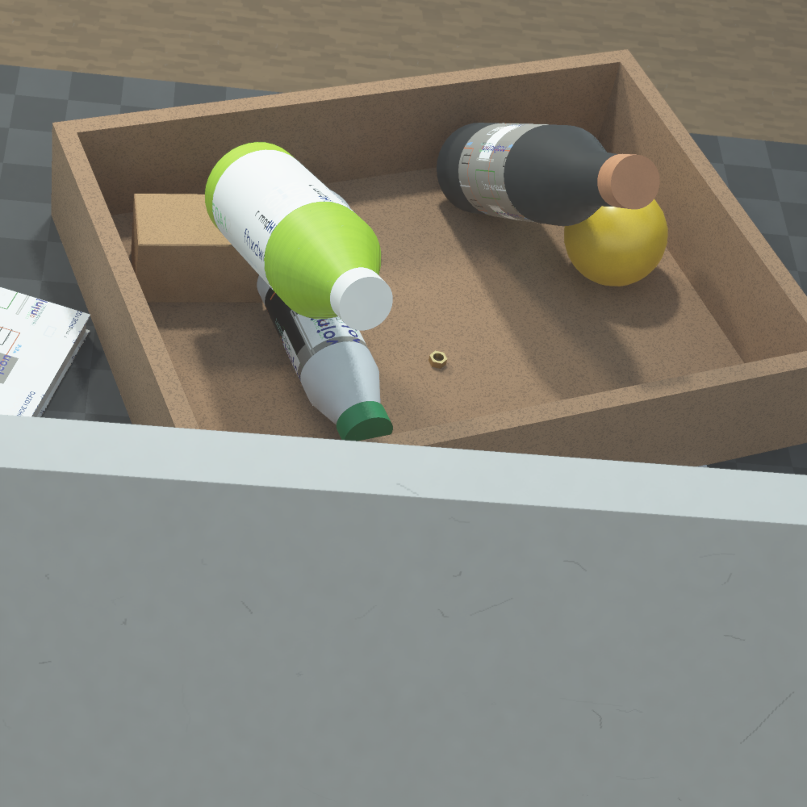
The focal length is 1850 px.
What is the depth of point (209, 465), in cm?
53.9
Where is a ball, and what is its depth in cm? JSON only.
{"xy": [617, 244], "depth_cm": 116.1}
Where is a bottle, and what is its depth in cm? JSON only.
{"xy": [298, 236], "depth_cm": 98.1}
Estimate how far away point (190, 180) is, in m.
1.187
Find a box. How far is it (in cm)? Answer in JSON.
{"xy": [186, 253], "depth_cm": 110.9}
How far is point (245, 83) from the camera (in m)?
2.295
